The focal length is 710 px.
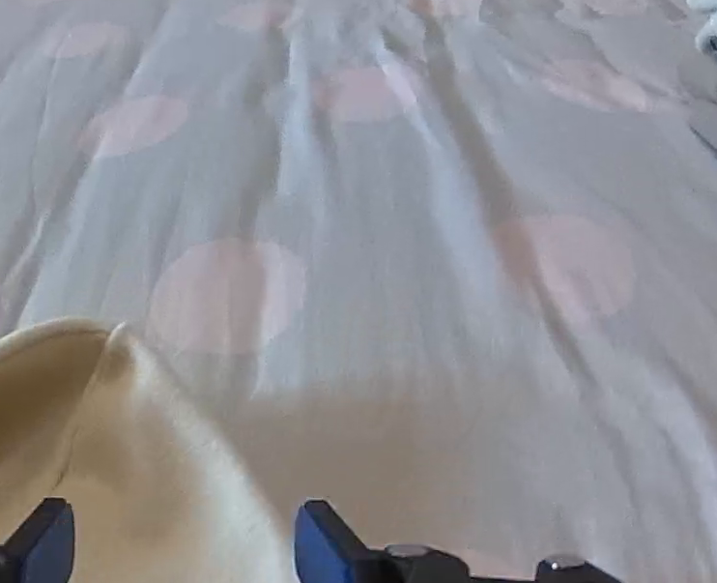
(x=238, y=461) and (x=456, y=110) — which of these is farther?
(x=456, y=110)

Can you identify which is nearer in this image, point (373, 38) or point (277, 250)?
point (277, 250)

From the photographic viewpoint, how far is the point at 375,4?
0.57 m

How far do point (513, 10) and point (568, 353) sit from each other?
0.37m

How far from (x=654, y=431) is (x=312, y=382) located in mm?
132

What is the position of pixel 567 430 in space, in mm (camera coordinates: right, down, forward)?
(78, 48, 252)

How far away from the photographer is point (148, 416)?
22.5 cm

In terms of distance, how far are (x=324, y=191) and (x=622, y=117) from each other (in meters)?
0.20

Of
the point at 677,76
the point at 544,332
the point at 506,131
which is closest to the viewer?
the point at 544,332

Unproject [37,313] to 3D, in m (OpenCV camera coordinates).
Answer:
(-0.143, 0.009, 0.302)

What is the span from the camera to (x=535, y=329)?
11.39 inches

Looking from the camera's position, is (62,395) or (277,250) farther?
(277,250)

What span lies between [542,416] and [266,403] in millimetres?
102

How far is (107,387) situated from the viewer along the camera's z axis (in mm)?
232

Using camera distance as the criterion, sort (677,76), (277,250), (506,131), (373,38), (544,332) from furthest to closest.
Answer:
(373,38) → (677,76) → (506,131) → (277,250) → (544,332)

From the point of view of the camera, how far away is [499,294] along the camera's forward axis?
304 mm

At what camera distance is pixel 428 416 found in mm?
259

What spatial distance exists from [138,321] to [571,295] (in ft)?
0.61

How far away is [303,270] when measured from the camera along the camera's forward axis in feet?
1.04

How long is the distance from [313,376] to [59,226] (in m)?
0.17

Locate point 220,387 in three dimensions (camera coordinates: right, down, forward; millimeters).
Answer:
(-51, 36, 266)

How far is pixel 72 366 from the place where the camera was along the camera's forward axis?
0.23 meters

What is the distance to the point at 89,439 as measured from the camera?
23.2 centimetres
